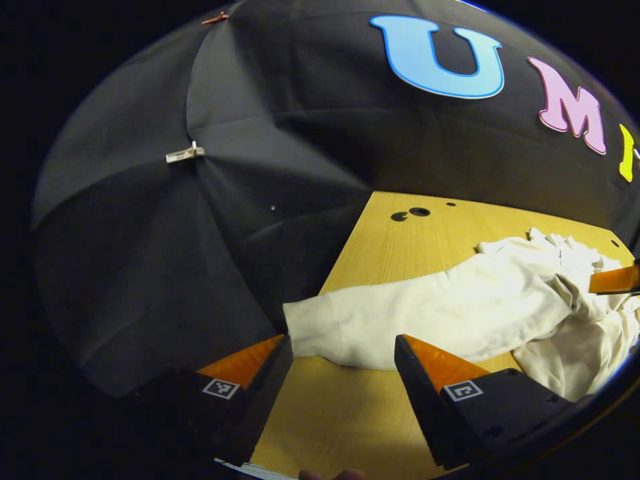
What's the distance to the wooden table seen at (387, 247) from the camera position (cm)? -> approx. 37.0 centimetres
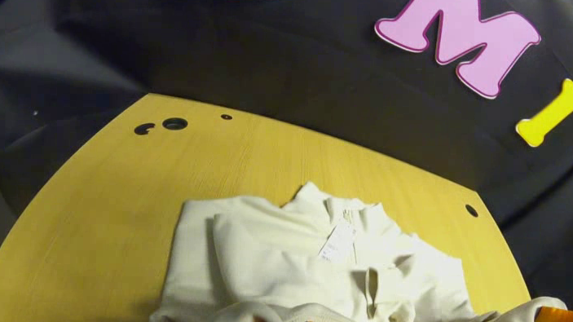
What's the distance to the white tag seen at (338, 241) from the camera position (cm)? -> approx. 37.6 centimetres
